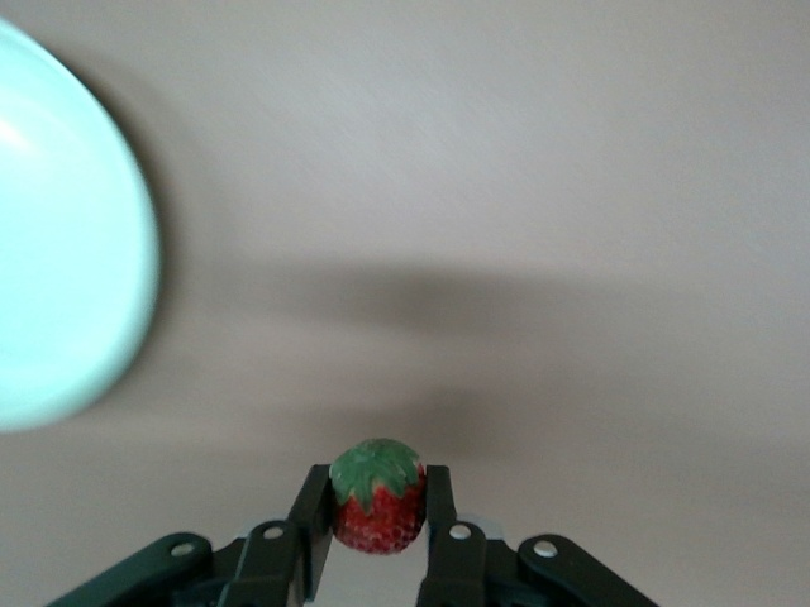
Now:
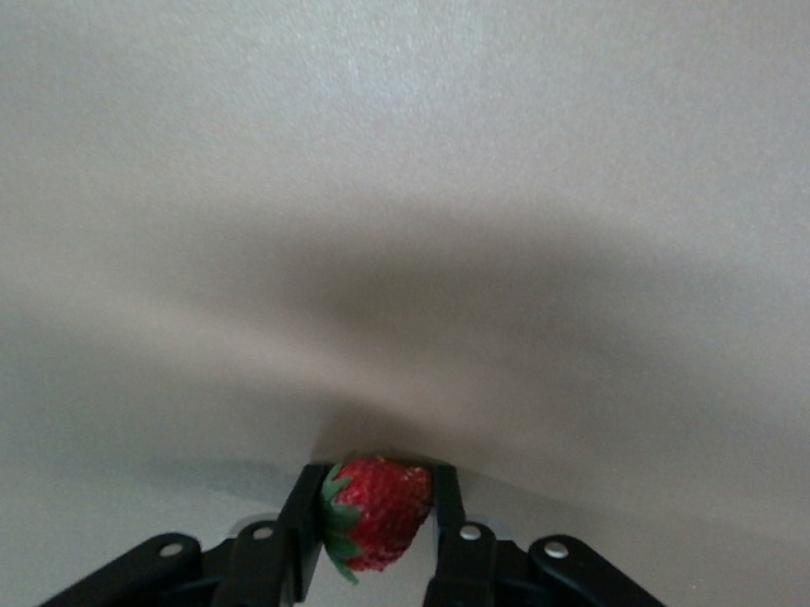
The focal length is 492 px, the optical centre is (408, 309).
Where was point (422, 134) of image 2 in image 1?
[708, 384]
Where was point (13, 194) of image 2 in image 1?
[502, 447]
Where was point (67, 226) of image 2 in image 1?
[529, 458]
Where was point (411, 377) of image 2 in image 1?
[713, 498]
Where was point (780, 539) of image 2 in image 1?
out of view
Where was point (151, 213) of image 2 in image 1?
[573, 443]
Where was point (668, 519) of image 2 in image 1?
out of view
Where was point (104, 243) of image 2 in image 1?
[548, 462]
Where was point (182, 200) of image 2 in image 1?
[589, 435]
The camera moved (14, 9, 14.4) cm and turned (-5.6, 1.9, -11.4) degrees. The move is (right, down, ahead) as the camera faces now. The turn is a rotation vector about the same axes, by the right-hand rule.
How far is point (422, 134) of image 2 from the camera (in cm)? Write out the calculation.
In image 1: (708, 384)
Lens distortion: small
Without the rotation = (708, 384) rotated by (5.6, -1.9, 11.4) degrees = (667, 389)
Parallax in y = 389 - 134 = 255 px
Pixels from centre = 389 - 309 = 80 px
Depth = (focal length × move down - pixels from centre × move ahead) / parallax = (492 × 9 - 80 × 14.4) / 255 = (4428 - 1152) / 255 = 3276 / 255 = 12.8 cm
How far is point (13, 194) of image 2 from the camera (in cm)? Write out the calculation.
In image 1: (502, 447)
Lens distortion: small
Without the rotation = (502, 447) rotated by (5.6, -1.9, 11.4) degrees = (460, 410)
Parallax in x = 460 - 13 = 447 px
Pixels from centre = 460 - 408 = 52 px
Depth = (focal length × move right - pixels from centre × move ahead) / parallax = (492 × 14 - 52 × 14.4) / 447 = (6888 - 748.8) / 447 = 6139.2 / 447 = 13.7 cm
